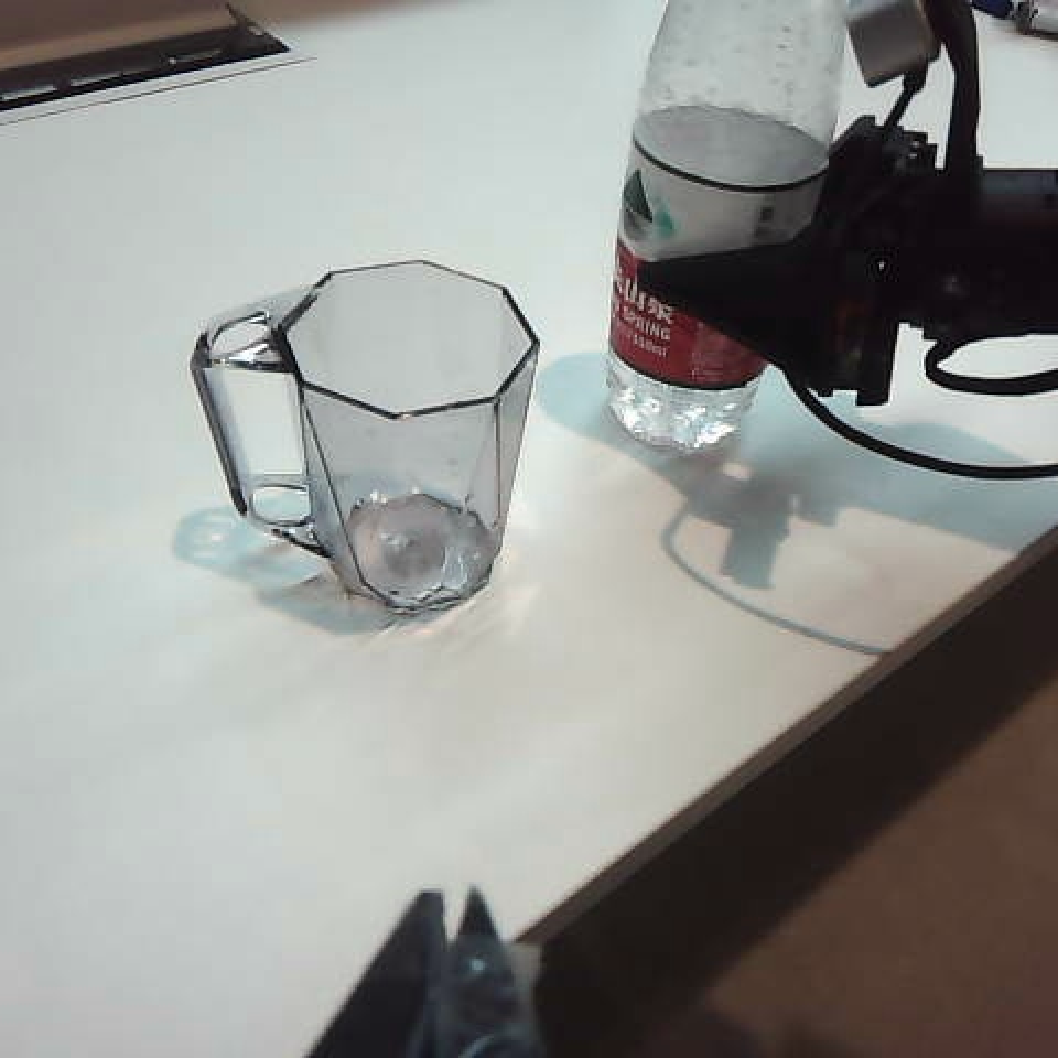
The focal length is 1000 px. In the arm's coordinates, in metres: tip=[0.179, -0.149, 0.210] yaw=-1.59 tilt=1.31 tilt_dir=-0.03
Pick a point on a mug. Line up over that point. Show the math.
Mug: at (400, 364)
Spot straight below the gripper: below the image
Error right in the image ≈ -0.041 m
Error up in the image ≈ 0.254 m
Image right, in the arm's axes = (cos(yaw), sin(yaw)) = (cos(-1.59), sin(-1.59)) = (-0.019, -1.000)
Image up, in the arm's axes = (-sin(yaw), cos(yaw)) = (1.000, -0.019)
Move = error right × image right + error up × image up = -0.041 × (-0.019, -1.000) + 0.254 × (1.000, -0.019) = (0.255, 0.036) m
Goal = tip + move = (0.179, -0.149) + (0.255, 0.036) = (0.434, -0.113) m
Length of the move = √(0.255² + 0.036²) = 0.258 m
Already lined up (within 0.02 m)? 0.258 ≥ 0.02, so no
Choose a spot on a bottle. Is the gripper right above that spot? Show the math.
Bottle: at (737, 111)
Spot straight below the gripper: below the image
Error right in the image ≈ 0.069 m
Error up in the image ≈ 0.294 m
Image right, in the arm's axes = (cos(yaw), sin(yaw)) = (cos(-1.59), sin(-1.59)) = (-0.019, -1.000)
Image up, in the arm's axes = (-sin(yaw), cos(yaw)) = (1.000, -0.019)
Move = error right × image right + error up × image up = 0.069 × (-0.019, -1.000) + 0.294 × (1.000, -0.019) = (0.293, -0.075) m
Goal = tip + move = (0.179, -0.149) + (0.293, -0.075) = (0.472, -0.224) m
Length of the move = √(0.293² + (-0.075)²) = 0.302 m
Lined up (within 0.02 m)? 0.302 ≥ 0.02, so no
